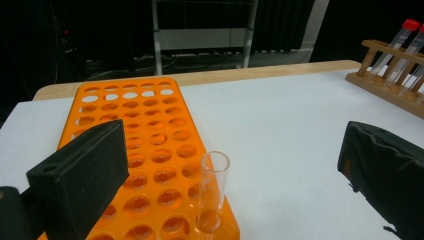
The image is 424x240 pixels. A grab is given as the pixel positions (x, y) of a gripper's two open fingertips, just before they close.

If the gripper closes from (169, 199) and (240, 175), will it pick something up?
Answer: Yes

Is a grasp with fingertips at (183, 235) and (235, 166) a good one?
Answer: Yes

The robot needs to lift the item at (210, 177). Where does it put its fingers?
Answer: [[162, 203], [256, 187]]

